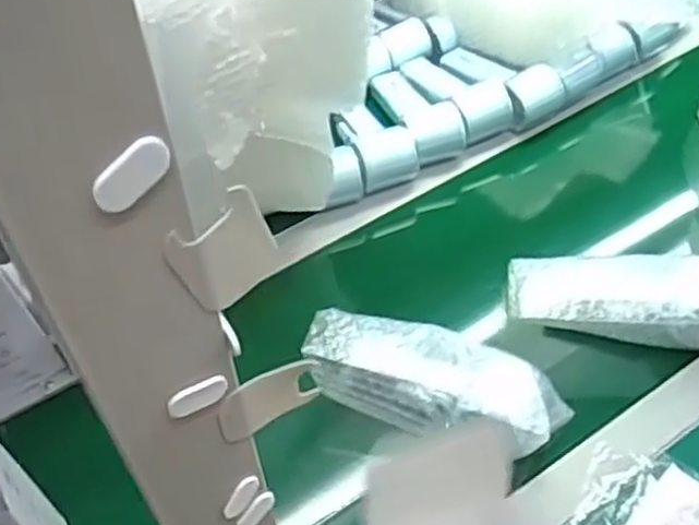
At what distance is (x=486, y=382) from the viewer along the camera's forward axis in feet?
1.942

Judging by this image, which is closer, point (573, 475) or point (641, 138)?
point (573, 475)

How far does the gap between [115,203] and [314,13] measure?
464mm

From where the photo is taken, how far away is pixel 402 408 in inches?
23.58

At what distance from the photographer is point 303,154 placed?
66.5 centimetres

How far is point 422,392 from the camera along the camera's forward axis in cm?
59.6

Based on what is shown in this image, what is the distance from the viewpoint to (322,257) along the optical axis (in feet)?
2.688

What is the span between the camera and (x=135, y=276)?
0.170m

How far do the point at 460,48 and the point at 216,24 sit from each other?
0.455m

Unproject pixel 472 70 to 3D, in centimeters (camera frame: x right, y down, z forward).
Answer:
(14.4, -22.5, 92.3)

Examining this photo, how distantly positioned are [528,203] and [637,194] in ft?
0.652

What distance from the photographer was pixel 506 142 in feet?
2.847

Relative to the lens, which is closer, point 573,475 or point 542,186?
point 573,475

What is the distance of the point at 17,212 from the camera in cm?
14.5

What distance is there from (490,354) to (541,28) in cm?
42.0

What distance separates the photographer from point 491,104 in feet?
2.730

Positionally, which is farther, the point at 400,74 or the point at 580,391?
the point at 400,74

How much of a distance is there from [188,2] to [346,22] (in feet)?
0.401

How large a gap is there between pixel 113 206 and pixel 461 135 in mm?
693

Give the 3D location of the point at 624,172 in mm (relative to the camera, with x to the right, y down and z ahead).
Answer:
(365, -118, 1045)

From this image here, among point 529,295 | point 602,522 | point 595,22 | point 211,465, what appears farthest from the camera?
point 595,22

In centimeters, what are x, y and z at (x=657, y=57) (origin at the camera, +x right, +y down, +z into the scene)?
(35.9, -23.9, 92.4)

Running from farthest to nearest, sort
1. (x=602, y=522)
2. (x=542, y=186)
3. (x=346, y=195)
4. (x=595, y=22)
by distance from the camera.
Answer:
(x=542, y=186)
(x=595, y=22)
(x=346, y=195)
(x=602, y=522)
